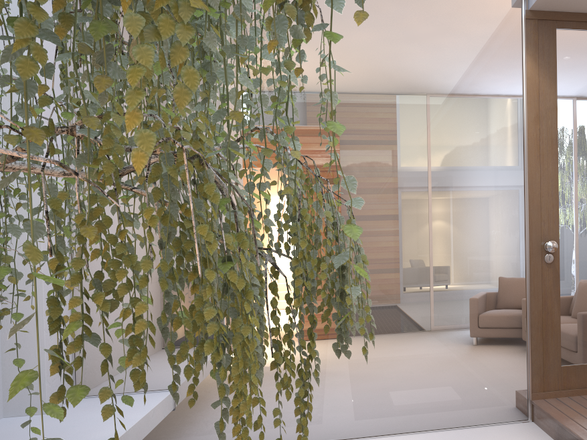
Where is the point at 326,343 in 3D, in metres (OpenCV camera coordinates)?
(0.20, 0.72, 3.35)

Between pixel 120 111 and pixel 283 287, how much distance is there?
2490mm

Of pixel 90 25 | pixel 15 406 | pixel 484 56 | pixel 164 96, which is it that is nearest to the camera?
pixel 90 25

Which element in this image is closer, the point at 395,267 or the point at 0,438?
the point at 0,438

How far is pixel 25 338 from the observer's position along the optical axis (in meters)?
3.17

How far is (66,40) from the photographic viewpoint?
1.34 meters

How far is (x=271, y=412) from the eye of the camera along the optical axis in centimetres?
335

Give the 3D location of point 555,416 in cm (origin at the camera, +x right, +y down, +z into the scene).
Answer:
(145, 111, 286)

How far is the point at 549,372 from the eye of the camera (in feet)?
10.6

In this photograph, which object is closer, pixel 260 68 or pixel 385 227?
pixel 260 68

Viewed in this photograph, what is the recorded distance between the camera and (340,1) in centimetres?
90

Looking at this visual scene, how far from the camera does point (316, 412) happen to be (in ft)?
10.9

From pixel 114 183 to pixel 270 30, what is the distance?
342mm

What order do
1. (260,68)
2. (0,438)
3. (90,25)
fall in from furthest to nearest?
(0,438)
(260,68)
(90,25)

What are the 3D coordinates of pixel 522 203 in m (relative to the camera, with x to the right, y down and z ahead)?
(1.39, -0.12, 3.31)

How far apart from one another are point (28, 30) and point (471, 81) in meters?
3.15

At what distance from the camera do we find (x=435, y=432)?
3257mm

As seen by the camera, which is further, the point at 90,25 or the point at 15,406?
the point at 15,406

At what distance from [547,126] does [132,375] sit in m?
3.10

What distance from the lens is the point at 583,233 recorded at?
3.27 meters

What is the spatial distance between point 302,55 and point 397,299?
8.41ft

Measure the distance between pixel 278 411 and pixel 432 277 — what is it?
219 cm

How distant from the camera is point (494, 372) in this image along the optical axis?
10.7ft
